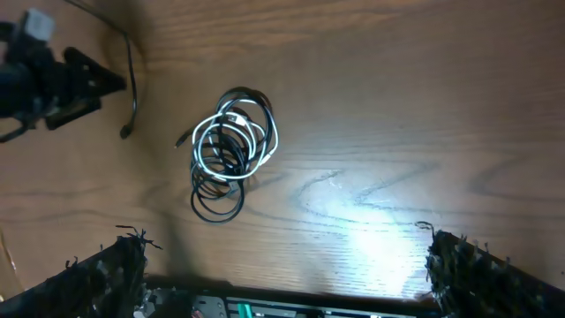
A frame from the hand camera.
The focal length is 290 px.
From the viewpoint of this shot, is the surface at (174, 245) under 100 centimeters away?
Answer: Yes
Between the surface at (214, 97) and the surface at (165, 74), what's the distance? Tell me briefly.
Answer: Just about 9.3 centimeters.
The surface at (214, 97) is it farther from camera than the surface at (92, 147)?
Answer: No
Camera distance of the surface at (67, 129)? Tell me briefly.
Answer: It's roughly 56.0 centimeters from the lens.
Please verify whether the lens is less than 110 centimeters from the surface at (165, 74).
Answer: Yes
